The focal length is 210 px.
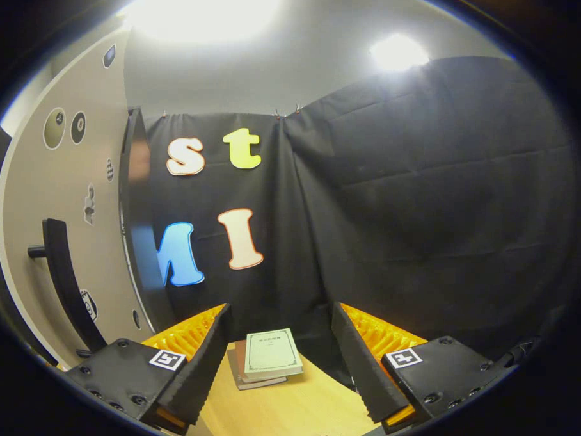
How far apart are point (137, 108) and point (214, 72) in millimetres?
1074

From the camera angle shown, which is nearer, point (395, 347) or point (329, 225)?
point (395, 347)

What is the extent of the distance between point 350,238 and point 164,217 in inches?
32.04

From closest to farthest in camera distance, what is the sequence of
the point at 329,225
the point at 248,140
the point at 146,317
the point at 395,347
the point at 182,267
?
1. the point at 395,347
2. the point at 146,317
3. the point at 182,267
4. the point at 329,225
5. the point at 248,140

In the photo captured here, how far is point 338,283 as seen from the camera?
0.845m

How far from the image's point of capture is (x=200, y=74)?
3.270ft

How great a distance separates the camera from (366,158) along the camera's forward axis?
2.624ft

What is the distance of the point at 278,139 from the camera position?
1158mm

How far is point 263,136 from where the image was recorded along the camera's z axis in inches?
45.29

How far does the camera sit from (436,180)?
59.4cm

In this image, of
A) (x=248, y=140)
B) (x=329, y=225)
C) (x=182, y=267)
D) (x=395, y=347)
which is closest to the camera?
(x=395, y=347)

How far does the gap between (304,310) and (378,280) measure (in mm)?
438

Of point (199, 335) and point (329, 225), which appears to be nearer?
point (199, 335)

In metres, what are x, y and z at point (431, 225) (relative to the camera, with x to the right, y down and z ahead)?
(0.512, 0.028, 0.612)

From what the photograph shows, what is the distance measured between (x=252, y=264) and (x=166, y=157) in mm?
729

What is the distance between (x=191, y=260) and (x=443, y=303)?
1.043 meters

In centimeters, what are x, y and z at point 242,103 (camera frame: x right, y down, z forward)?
(-31.8, -88.9, 116.0)

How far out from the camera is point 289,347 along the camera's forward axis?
1.735 ft

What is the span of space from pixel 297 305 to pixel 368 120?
1077 mm

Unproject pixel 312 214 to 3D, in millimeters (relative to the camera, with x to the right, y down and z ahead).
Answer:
(103, -17, 944)

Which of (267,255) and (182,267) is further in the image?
(267,255)

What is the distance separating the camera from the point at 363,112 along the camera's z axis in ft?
2.628

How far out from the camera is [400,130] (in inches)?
26.85
